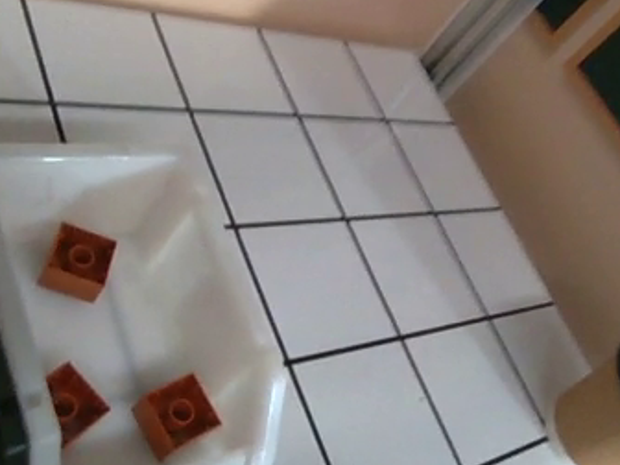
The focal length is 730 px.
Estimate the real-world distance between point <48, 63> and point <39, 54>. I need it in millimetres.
9
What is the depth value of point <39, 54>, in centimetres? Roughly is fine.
49
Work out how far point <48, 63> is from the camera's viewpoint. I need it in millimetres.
488
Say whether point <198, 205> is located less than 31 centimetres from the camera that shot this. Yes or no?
No
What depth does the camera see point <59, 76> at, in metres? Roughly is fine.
0.49
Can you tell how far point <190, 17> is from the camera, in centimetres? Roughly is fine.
59
